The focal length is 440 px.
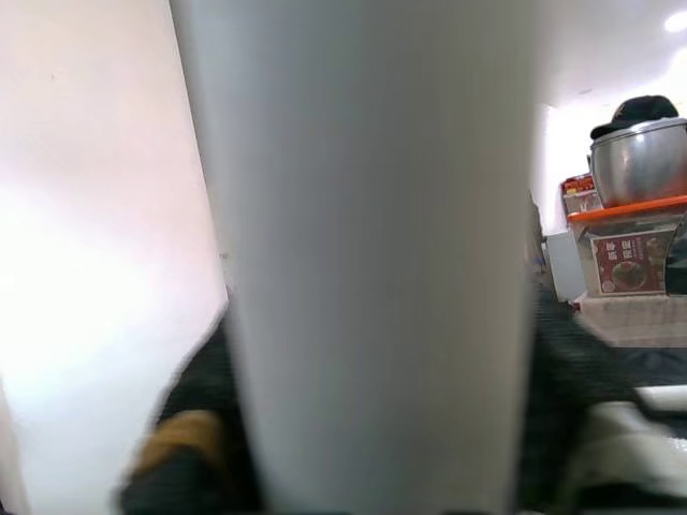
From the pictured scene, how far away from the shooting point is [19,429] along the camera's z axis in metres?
0.771

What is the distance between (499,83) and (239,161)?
0.103 ft

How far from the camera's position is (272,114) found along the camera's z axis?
0.050 metres

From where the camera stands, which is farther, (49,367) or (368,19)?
(49,367)

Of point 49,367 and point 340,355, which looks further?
point 49,367

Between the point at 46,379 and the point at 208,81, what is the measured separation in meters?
0.951

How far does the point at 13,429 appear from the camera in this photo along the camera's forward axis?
76.7 cm

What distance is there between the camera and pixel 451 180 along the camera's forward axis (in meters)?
0.050

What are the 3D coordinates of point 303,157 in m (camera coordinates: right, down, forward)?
(-0.005, -0.011, 0.051)

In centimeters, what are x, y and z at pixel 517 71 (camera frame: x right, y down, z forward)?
(1.9, -2.0, 4.8)

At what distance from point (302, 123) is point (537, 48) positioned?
2.8 centimetres

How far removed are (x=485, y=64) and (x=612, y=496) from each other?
0.184 ft

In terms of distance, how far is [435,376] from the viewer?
0.057 metres

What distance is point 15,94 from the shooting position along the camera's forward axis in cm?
77.0

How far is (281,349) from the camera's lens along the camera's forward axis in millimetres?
60

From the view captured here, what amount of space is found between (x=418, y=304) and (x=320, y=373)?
1.7cm

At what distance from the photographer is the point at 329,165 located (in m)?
0.050

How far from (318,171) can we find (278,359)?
28 mm

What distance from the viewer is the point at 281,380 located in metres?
0.062

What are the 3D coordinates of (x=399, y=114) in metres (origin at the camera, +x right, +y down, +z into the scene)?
(0.006, -0.015, 0.048)
